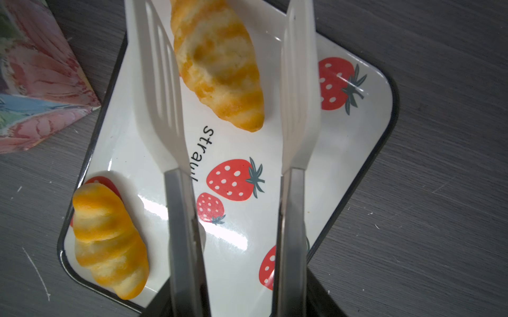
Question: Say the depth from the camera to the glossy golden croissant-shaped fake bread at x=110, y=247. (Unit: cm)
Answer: 18.4 centimeters

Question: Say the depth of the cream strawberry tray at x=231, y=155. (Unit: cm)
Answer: 19.6 centimeters

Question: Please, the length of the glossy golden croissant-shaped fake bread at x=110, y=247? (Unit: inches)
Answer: 5.1 inches

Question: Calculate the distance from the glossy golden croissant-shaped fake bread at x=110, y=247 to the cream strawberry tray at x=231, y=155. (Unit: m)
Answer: 0.154 meters

